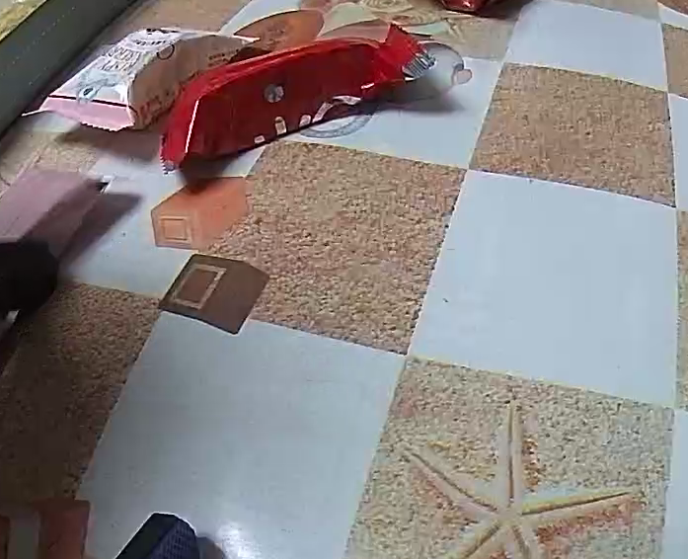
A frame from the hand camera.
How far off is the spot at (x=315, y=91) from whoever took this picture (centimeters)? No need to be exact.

Around 18 cm.

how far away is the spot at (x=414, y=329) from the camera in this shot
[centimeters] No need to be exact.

The camera is 14 cm from the spot at (x=414, y=329).

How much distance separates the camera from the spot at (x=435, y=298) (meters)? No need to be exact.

0.14 m, roughly.

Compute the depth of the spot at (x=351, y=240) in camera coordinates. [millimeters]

The camera is 158 mm from the spot at (x=351, y=240).

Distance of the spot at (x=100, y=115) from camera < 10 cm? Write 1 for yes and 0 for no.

0

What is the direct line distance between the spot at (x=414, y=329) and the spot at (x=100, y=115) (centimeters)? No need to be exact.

13 cm or so.

